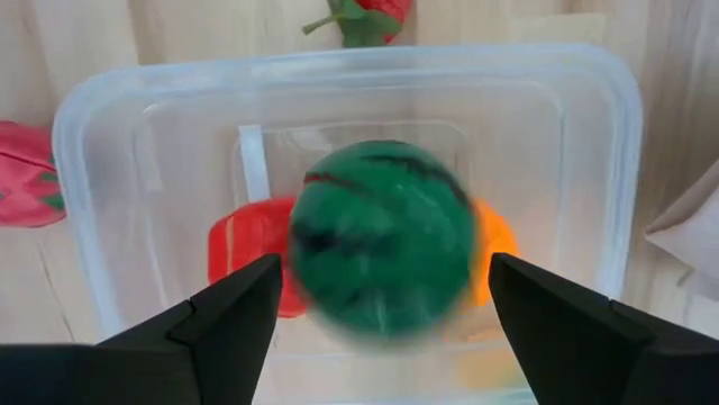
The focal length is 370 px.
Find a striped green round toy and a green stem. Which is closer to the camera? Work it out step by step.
Striped green round toy: pixel (383, 225), depth ≈ 10.7 cm
Green stem: pixel (310, 27), depth ≈ 17.3 cm
Compare the depths: 10.7 < 17.3
Closer to the camera: striped green round toy
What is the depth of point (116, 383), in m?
0.042
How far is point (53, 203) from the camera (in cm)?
16.0
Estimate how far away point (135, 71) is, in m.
0.179
